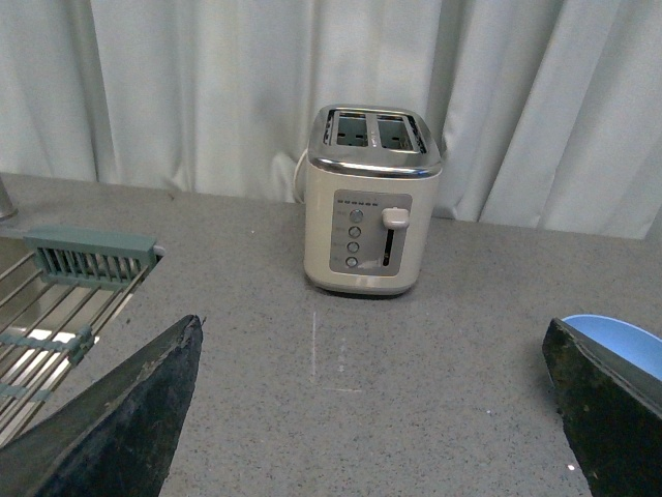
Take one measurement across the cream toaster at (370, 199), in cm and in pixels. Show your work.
Physical size: about 14.5 cm
Opposite edges: (305, 195), (434, 204)
Apparent size = sqrt((434 - 305)^2 + (204 - 195)^2) = 129 px
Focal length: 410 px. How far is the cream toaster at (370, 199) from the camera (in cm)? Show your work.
Distance = focal length * physical size / apparent size = 410 * 14.5 / 129 = 46.1 cm
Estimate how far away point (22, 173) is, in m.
0.779
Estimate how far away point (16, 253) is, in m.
0.628
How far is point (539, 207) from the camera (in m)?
0.692
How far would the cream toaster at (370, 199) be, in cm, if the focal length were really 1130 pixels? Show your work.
Distance = focal length * physical size / apparent size = 1130 * 14.5 / 129 = 127.0 cm
